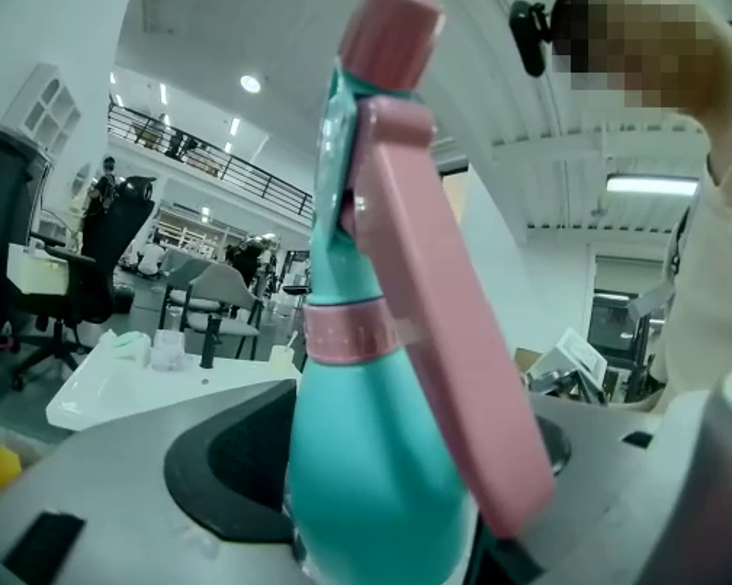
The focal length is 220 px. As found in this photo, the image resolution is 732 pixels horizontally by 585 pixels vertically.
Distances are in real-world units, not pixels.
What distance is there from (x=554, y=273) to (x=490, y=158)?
219.9 centimetres

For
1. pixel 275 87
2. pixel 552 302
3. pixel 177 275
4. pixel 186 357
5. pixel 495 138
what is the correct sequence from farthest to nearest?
pixel 275 87, pixel 552 302, pixel 495 138, pixel 177 275, pixel 186 357

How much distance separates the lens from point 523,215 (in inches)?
105.01

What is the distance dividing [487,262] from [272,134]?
21.641 feet

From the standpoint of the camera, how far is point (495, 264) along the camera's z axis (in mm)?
3363

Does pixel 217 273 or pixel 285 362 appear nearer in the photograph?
pixel 285 362

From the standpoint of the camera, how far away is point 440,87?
107.0 centimetres

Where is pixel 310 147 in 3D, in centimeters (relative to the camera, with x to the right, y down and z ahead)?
(-181.4, -462.6, 605.4)

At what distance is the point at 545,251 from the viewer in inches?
110.31

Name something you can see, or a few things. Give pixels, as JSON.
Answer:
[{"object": "teal spray bottle", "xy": [373, 402]}]

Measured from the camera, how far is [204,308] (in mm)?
1490

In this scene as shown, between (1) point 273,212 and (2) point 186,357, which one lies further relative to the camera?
(1) point 273,212

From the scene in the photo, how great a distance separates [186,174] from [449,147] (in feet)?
21.513

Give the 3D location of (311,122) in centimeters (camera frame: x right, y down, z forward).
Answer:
(-170.0, -518.0, 551.4)

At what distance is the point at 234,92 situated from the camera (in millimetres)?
3891

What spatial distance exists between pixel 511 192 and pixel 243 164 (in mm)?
6670

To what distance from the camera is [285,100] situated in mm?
4751

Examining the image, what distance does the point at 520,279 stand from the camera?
120.07 inches
